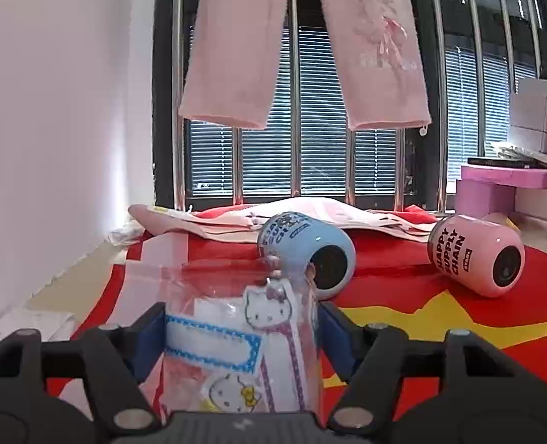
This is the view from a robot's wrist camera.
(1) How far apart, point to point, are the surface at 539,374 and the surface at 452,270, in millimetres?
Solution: 197 mm
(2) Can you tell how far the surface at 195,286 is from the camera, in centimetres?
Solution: 12.7 cm
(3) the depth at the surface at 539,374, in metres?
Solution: 0.201 m
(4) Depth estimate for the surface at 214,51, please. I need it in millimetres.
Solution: 686 mm
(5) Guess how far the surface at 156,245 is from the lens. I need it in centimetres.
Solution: 52.8 cm
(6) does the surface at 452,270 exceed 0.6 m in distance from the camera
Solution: no
